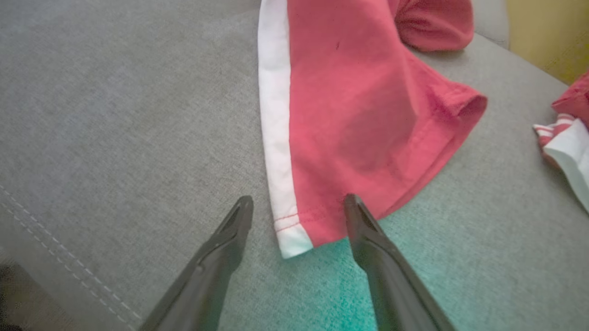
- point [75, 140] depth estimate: 12.0 centimetres
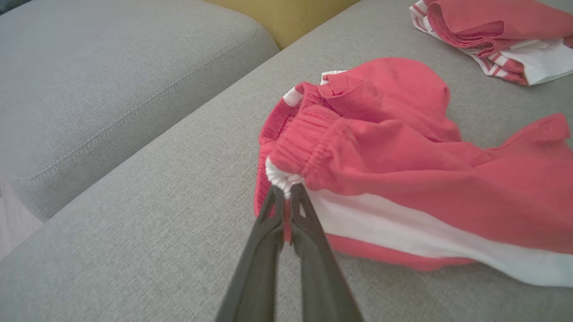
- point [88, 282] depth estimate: 16.3 centimetres
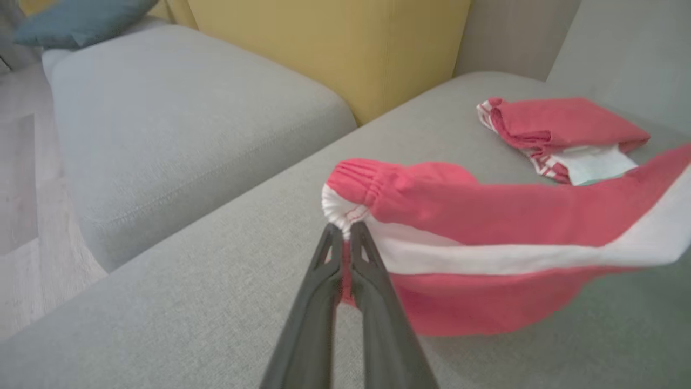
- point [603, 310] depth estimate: 22.1 centimetres
